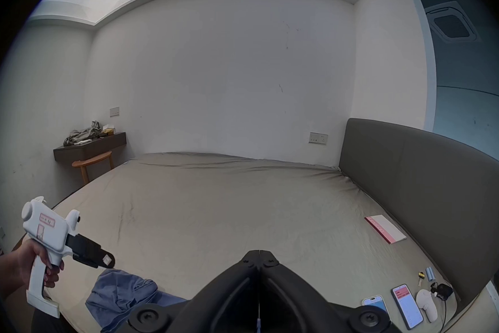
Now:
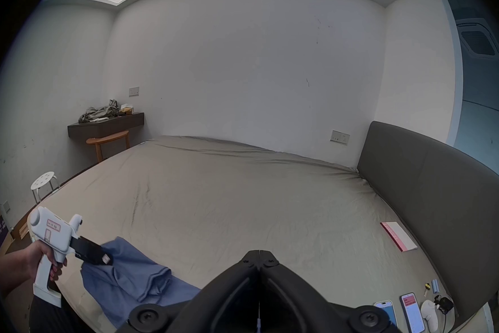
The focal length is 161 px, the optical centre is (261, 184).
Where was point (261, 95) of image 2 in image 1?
[236, 106]
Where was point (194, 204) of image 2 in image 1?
[175, 218]
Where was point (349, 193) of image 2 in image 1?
[330, 192]
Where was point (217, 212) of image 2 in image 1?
[197, 224]
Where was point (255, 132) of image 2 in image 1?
[233, 142]
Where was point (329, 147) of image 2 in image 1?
[308, 149]
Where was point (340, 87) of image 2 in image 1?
[314, 89]
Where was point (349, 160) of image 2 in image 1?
[329, 159]
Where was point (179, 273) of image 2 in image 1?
[165, 285]
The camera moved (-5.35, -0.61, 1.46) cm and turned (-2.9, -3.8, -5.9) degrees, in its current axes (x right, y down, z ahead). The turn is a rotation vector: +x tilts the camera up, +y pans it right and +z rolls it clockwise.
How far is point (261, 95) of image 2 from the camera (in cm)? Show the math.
In image 1: (236, 106)
Lens distortion: too large to triangulate
Estimated depth ~ 122.2 cm
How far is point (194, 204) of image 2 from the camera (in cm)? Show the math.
In image 1: (175, 218)
Lens distortion: too large to triangulate
Estimated depth ~ 60.7 cm
